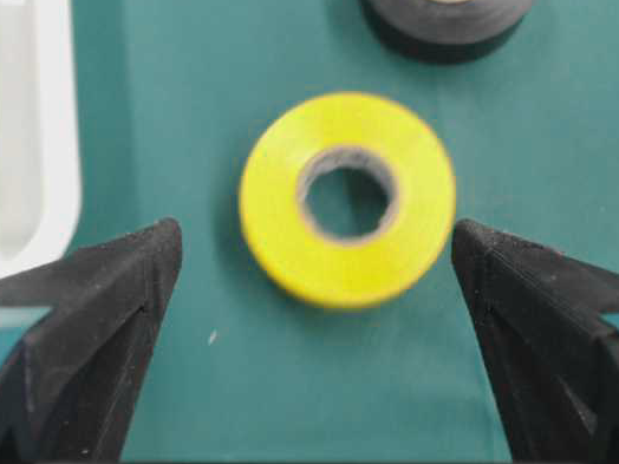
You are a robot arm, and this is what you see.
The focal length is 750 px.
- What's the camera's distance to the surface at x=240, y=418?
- Around 259mm.
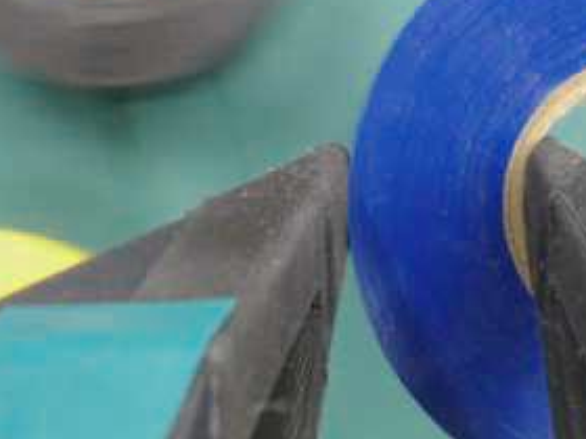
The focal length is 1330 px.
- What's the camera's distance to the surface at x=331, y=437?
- Around 245mm.
